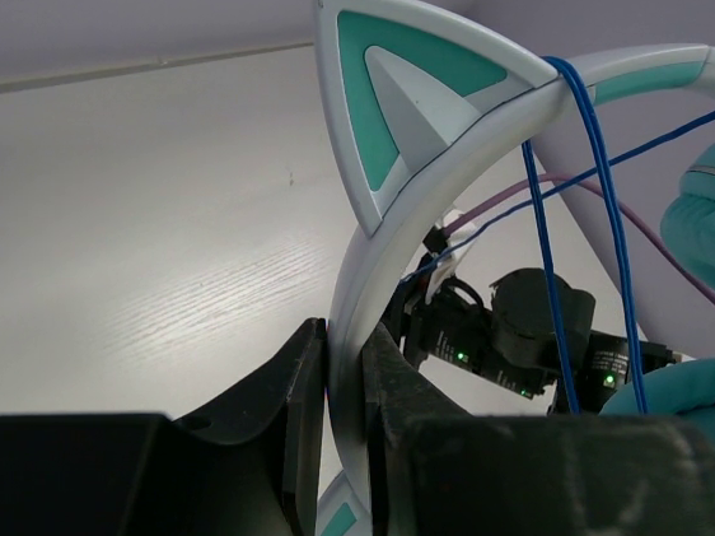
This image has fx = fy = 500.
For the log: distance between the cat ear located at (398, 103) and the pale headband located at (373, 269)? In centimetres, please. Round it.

approximately 4 cm

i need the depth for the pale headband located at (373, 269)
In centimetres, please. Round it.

approximately 11 cm

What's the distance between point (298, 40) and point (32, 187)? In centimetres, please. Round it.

approximately 42 cm

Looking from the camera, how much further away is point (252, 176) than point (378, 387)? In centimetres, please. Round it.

approximately 53 cm

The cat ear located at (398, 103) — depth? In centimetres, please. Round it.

approximately 11 cm

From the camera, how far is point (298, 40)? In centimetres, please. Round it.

approximately 73 cm

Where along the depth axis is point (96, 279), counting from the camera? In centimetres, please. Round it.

approximately 50 cm

